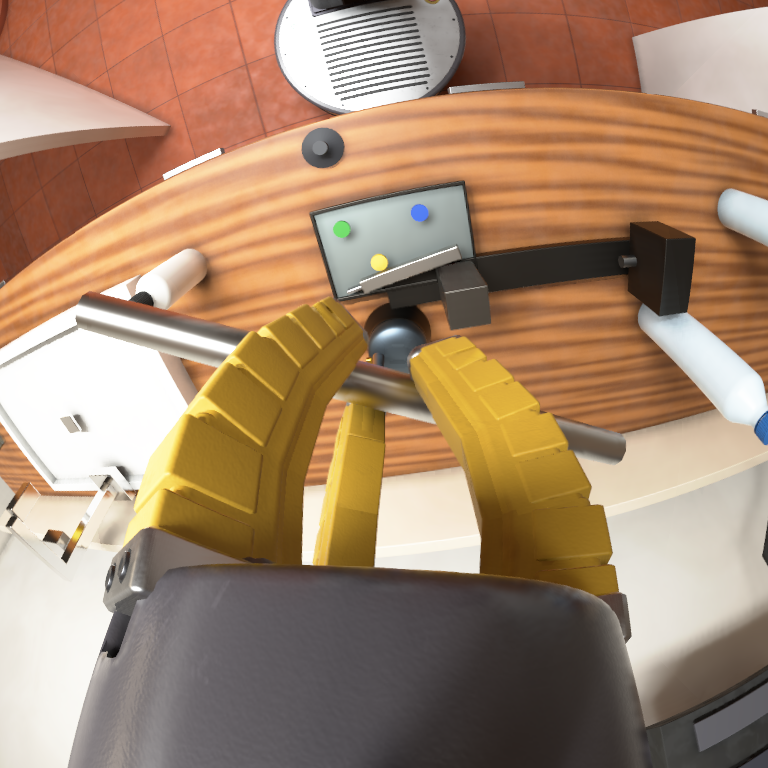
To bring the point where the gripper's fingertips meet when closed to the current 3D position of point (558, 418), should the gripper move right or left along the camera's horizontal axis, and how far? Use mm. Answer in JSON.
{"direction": "right", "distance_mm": 74}

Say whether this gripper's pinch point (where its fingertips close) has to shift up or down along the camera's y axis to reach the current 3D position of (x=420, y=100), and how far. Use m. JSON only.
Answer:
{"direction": "up", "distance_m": 0.377}

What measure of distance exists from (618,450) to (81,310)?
23.2 centimetres

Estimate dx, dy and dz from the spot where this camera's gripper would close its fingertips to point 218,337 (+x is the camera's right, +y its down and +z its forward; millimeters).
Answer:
(-55, -12, -14)

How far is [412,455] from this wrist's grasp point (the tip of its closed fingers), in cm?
66.6

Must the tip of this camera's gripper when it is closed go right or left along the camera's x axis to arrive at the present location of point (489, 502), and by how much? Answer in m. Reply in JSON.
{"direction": "right", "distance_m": 0.023}

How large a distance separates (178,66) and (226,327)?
1625mm

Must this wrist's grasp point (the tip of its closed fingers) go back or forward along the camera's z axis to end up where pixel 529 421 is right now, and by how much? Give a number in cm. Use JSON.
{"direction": "back", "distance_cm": 4.8}

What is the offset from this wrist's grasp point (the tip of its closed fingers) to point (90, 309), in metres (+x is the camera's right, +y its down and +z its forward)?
(-0.109, -0.024, -0.024)

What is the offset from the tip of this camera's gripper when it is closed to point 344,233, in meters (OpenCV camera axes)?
(-0.053, -0.206, 0.364)

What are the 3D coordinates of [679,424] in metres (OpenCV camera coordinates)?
(0.698, 0.096, 0.709)

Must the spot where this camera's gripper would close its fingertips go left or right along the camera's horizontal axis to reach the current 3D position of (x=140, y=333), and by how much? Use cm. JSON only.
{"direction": "left", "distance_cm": 8.6}

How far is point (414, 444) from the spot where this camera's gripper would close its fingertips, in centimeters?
64.3

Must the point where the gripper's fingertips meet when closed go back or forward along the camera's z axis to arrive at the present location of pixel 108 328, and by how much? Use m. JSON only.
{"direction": "back", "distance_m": 0.021}

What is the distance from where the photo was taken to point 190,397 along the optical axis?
669 millimetres

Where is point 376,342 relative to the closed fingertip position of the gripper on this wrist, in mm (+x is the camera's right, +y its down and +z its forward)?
(-10, -57, 419)

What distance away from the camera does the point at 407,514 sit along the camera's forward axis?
726 mm

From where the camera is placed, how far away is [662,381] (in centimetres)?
66.2

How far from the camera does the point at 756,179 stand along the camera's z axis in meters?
0.394
